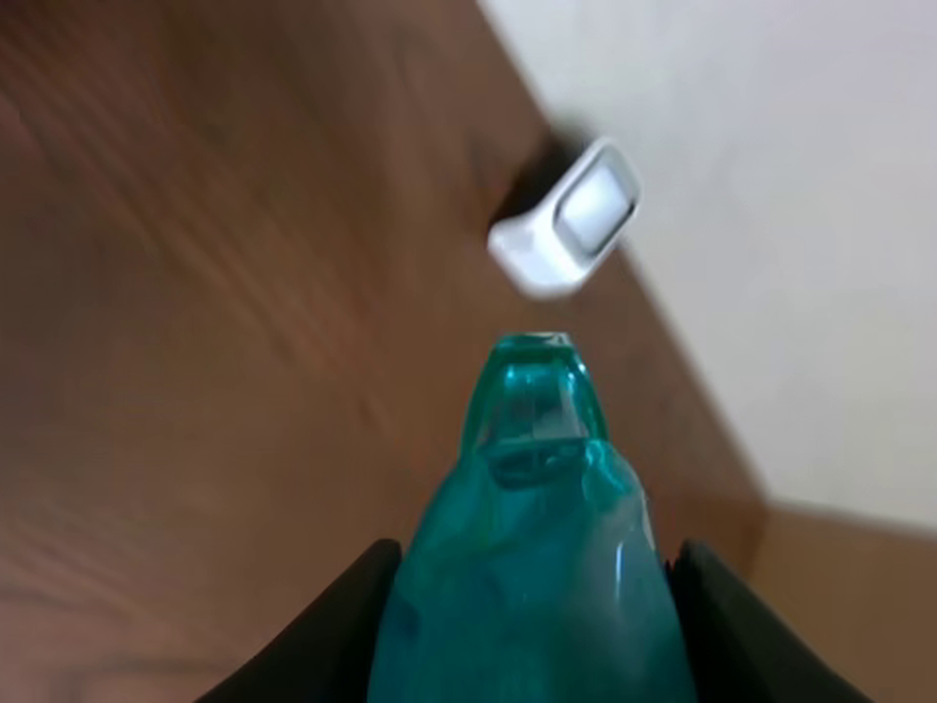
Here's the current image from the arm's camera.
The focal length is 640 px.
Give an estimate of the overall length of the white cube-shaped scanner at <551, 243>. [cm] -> Approximately 14 centimeters.
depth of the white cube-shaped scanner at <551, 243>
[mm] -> Approximately 543 millimeters.
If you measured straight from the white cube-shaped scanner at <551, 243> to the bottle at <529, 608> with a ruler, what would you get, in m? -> Approximately 0.49 meters.
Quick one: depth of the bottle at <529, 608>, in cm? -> Approximately 7 centimeters.
